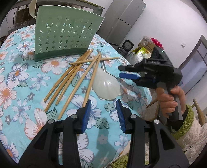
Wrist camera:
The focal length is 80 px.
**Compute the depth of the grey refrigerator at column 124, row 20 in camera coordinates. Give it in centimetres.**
Around 146.8 cm

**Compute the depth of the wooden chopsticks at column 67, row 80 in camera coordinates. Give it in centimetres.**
Around 15.8 cm

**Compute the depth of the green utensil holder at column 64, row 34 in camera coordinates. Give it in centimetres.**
Around 15.4 cm

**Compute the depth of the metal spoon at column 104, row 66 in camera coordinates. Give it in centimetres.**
Around 25.6 cm

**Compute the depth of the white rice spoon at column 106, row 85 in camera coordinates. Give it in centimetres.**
Around 18.4 cm

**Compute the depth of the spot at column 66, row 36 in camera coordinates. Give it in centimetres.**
Around 16.2 cm

